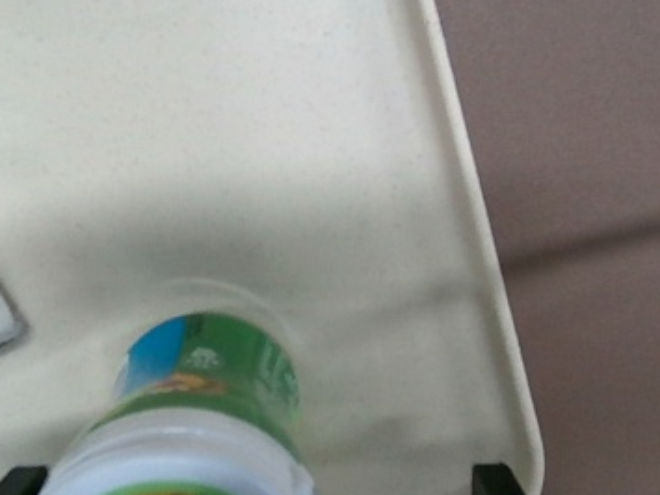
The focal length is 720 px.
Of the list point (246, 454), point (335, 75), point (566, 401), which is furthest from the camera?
point (566, 401)

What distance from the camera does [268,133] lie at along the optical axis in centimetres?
18.6

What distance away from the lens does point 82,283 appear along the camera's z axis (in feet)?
0.641

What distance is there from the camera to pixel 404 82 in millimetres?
183

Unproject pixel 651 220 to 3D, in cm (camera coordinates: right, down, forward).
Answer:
(8.6, -0.7, 19.3)

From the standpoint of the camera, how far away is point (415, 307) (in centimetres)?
19.7

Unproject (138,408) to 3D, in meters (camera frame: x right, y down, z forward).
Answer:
(-0.034, 0.028, 0.126)

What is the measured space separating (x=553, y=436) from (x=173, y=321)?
0.113 m

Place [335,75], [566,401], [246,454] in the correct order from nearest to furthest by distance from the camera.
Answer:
[246,454], [335,75], [566,401]

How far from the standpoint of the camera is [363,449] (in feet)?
0.679

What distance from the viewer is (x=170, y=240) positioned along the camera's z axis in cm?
19.3

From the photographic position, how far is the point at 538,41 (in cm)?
18.2

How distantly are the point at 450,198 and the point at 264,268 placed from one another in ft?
0.174

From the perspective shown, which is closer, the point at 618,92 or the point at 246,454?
the point at 246,454

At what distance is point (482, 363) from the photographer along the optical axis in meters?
0.201

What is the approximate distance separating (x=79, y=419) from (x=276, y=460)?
0.107m

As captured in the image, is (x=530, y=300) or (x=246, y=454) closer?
(x=246, y=454)

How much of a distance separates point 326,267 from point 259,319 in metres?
0.024

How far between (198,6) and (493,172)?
88mm

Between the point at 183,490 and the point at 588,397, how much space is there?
0.444 feet

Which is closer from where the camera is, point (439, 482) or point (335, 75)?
point (335, 75)

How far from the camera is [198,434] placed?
11.6 cm

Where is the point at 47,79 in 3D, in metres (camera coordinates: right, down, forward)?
(-0.073, -0.044, 0.182)
